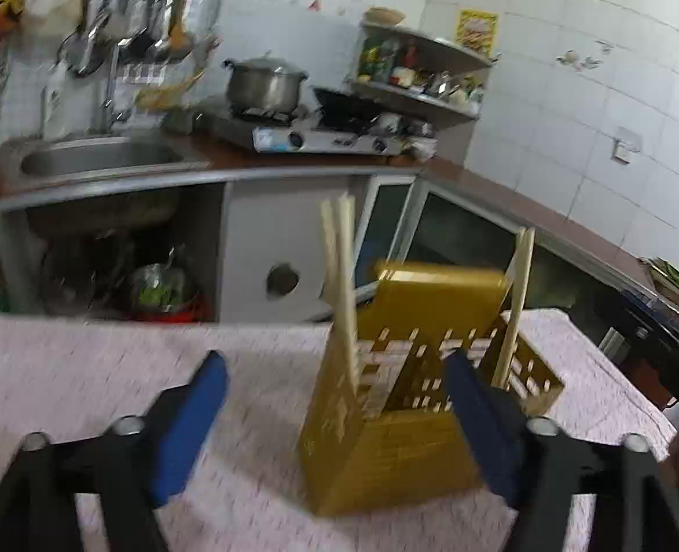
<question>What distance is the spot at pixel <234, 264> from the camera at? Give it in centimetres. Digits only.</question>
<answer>105</answer>
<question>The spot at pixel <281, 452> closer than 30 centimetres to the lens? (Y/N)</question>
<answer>Y</answer>
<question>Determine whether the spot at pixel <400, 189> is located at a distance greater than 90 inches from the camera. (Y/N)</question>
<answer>N</answer>
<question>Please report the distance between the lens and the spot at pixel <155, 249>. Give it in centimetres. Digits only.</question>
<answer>114</answer>
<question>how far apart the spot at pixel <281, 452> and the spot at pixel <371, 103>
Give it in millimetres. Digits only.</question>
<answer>1314</answer>
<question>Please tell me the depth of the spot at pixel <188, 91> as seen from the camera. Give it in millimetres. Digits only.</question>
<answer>1103</answer>
